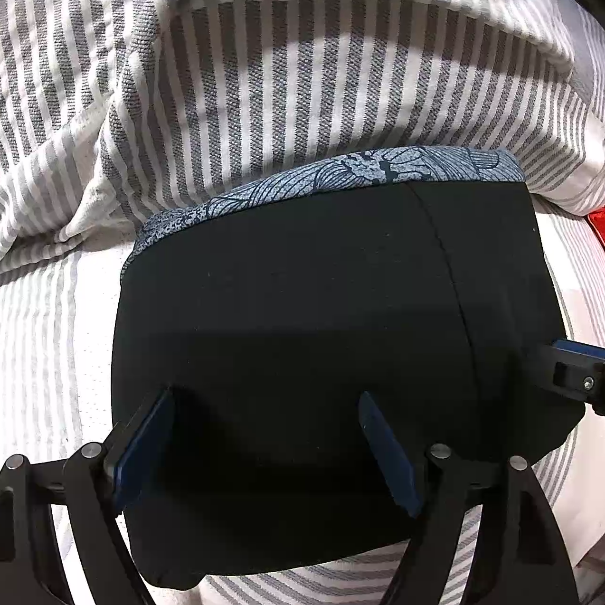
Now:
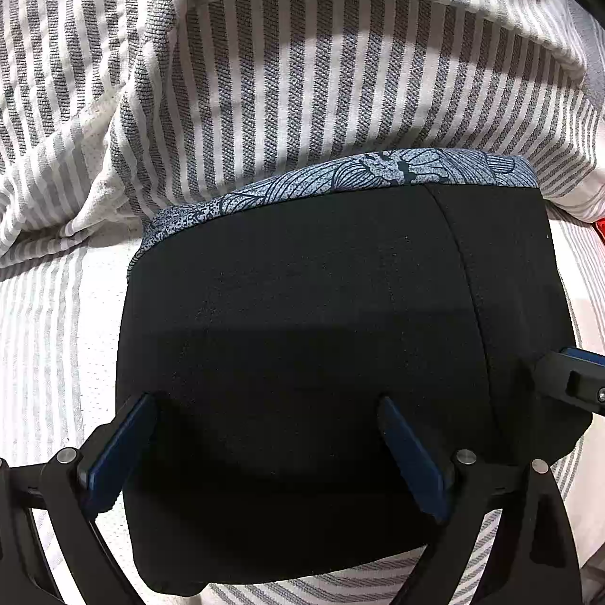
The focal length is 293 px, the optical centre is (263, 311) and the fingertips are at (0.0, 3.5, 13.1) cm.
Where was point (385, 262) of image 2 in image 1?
[368, 260]
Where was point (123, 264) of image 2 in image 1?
[116, 268]
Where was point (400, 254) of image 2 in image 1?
[382, 252]
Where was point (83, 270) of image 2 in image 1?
[78, 274]
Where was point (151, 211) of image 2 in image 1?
[143, 215]
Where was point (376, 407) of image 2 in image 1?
[357, 401]
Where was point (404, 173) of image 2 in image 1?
[386, 172]
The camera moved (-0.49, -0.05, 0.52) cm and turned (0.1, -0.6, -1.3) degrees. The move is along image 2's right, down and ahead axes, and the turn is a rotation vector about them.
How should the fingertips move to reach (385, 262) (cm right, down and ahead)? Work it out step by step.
Same point in image 1: (368, 260)
Lens distortion: too large to triangulate
Depth ~ 13.9 cm
Right of the camera ~ 6.3 cm
Down from the camera ~ -2.5 cm
From the fingertips = (right, down, depth) - fingertips = (6.3, -2.5, 13.9) - (0.0, 3.5, 13.1) = (6.3, -6.0, 0.8) cm
If I closed now, would that point be between the fingertips? no
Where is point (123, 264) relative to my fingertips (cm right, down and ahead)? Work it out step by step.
Same point in image 1: (116, 268)
Lens distortion: too large to triangulate
Depth ~ 20.6 cm
Right of the camera ~ -10.8 cm
Down from the camera ~ -3.6 cm
From the fingertips = (right, down, depth) - fingertips = (-10.8, -3.6, 20.6) - (0.0, 3.5, 13.1) = (-10.8, -7.1, 7.5) cm
If I closed now, would that point be between the fingertips? no
